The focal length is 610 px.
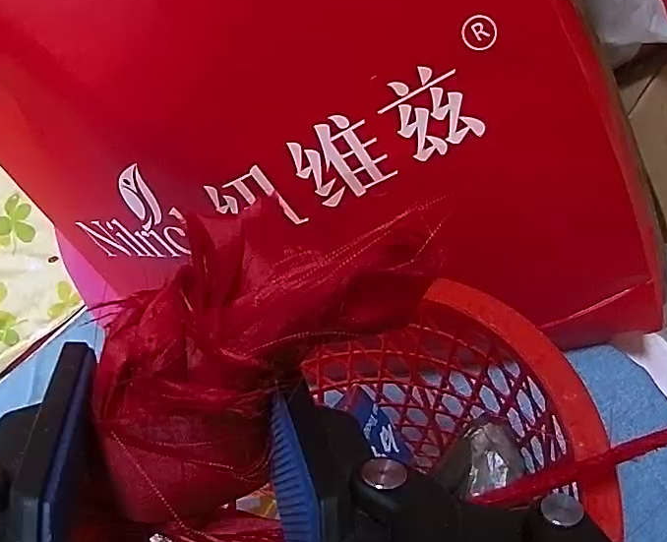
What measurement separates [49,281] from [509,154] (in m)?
0.91

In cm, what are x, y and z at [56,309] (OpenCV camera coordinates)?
(-46.0, 7.2, 93.9)

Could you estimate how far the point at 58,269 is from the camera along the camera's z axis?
0.96m

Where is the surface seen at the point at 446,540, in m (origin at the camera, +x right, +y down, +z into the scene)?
(0.016, 0.035, 0.073)

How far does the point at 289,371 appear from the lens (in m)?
0.10

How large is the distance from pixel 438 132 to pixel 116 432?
17.5 cm

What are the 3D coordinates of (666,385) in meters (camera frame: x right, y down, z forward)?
(0.180, 0.063, 0.281)

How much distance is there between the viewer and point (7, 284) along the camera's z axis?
95.3 centimetres

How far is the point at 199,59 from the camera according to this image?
0.22 m

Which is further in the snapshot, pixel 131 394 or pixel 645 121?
pixel 645 121

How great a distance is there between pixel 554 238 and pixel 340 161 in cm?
10.5

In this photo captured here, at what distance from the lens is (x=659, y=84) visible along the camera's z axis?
617 millimetres

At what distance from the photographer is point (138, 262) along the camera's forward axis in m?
0.35

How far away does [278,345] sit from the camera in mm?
100

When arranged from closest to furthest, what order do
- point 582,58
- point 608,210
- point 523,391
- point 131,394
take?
point 131,394
point 523,391
point 582,58
point 608,210

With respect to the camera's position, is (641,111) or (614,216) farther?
(641,111)

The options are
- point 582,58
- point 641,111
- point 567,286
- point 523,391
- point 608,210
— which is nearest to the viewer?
point 523,391

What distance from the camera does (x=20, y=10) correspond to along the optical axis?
20.1cm

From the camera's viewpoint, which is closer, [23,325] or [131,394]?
[131,394]

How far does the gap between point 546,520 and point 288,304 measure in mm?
54

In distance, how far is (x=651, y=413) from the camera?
0.27m

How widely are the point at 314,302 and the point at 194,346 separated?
21mm

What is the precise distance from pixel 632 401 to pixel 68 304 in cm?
88.8
